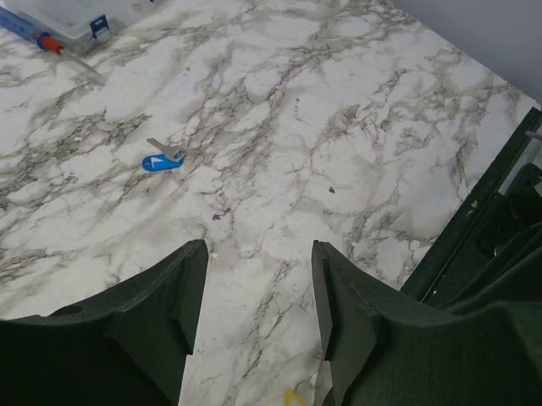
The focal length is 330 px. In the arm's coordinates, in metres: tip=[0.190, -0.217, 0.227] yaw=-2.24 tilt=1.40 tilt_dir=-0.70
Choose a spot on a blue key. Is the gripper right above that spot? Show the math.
Blue key: pixel (155, 162)
Going straight down, the gripper lands at: (231, 330)
Gap right in the image ≈ -0.105 m
Gap up in the image ≈ 0.189 m
Image right, in the arm's axes = (cos(yaw), sin(yaw)) = (cos(-2.24), sin(-2.24)) = (-0.620, -0.784)
Image up, in the arm's axes = (-sin(yaw), cos(yaw)) = (0.784, -0.620)
Move = gap right × image right + gap up × image up = -0.105 × (-0.620, -0.784) + 0.189 × (0.784, -0.620) = (0.213, -0.035) m
Target = tip + move = (0.190, -0.217) + (0.213, -0.035) = (0.403, -0.252) m
Distance to move = √(0.213² + (-0.035)²) = 0.216 m
Lined up (within 0.02 m)? 0.216 ≥ 0.02, so no
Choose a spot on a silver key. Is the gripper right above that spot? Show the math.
Silver key: pixel (172, 154)
Going straight down, the gripper lands at: (231, 330)
Gap right in the image ≈ -0.087 m
Gap up in the image ≈ 0.203 m
Image right, in the arm's axes = (cos(yaw), sin(yaw)) = (cos(-2.24), sin(-2.24)) = (-0.620, -0.784)
Image up, in the arm's axes = (-sin(yaw), cos(yaw)) = (0.784, -0.620)
Move = gap right × image right + gap up × image up = -0.087 × (-0.620, -0.784) + 0.203 × (0.784, -0.620) = (0.213, -0.058) m
Target = tip + move = (0.190, -0.217) + (0.213, -0.058) = (0.403, -0.275) m
Distance to move = √(0.213² + (-0.058)²) = 0.221 m
Lined up (within 0.02 m)? 0.221 ≥ 0.02, so no
